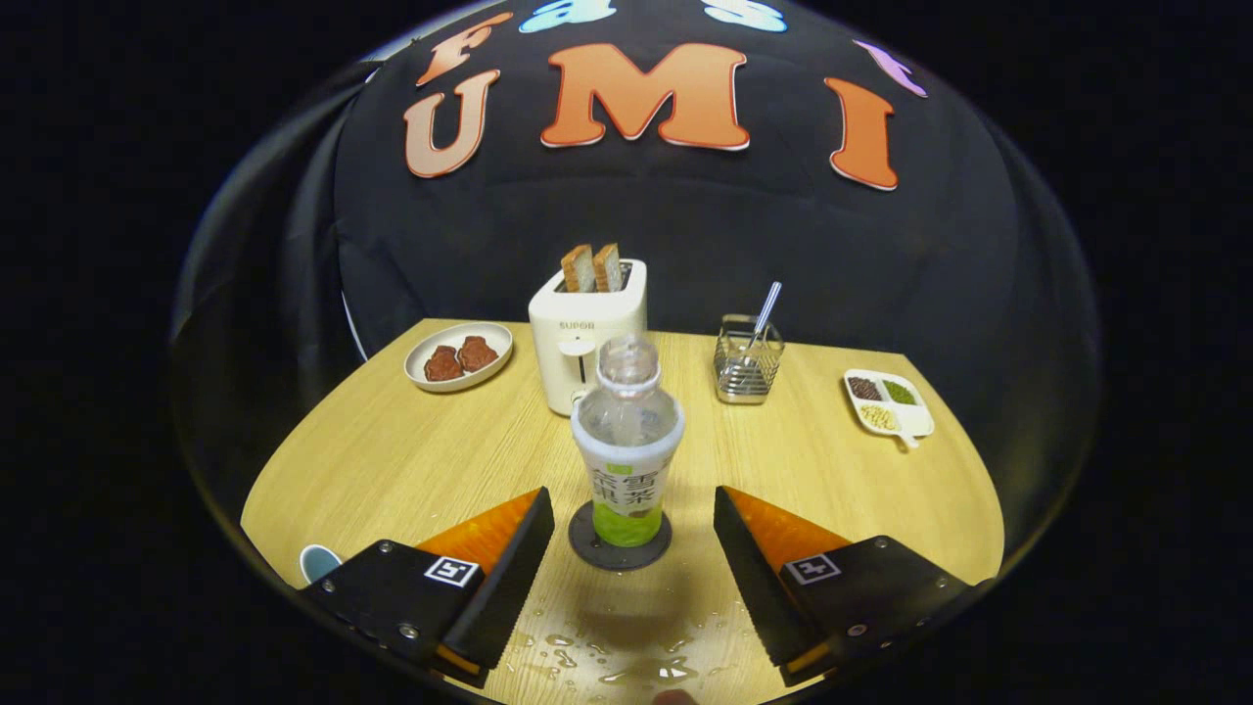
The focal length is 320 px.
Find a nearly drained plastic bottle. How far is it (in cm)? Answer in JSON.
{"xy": [626, 446], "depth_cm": 13.5}
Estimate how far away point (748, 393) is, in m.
0.39
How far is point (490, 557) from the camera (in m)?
0.08
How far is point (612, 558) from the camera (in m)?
0.22
